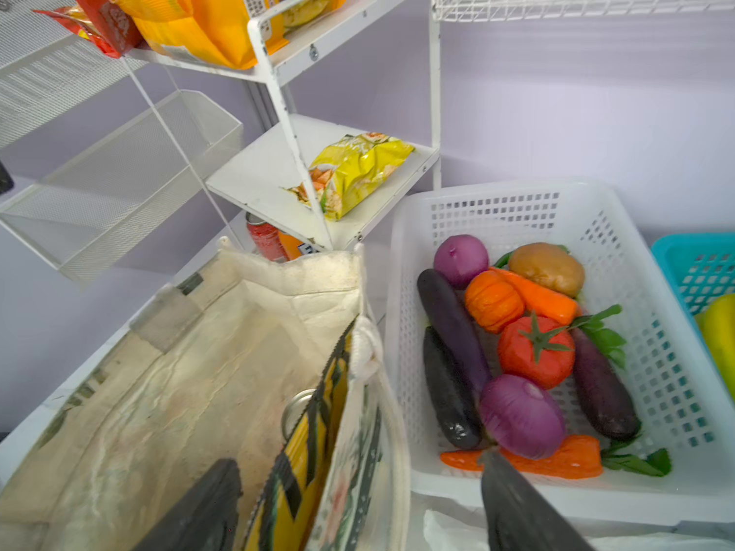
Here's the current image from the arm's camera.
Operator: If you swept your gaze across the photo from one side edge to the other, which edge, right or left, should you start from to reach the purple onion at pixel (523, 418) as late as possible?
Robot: left
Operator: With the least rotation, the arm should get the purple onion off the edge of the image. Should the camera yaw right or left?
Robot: left
